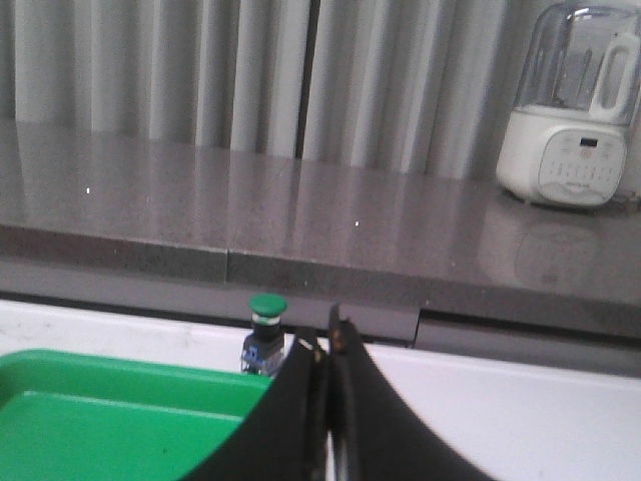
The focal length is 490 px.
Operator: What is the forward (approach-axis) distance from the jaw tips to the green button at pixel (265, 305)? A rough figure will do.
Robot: approximately 33 cm
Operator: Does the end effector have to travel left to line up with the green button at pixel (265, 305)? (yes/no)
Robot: yes
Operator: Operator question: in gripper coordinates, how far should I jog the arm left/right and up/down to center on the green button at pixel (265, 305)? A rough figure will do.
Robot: left: 6 cm, down: 17 cm
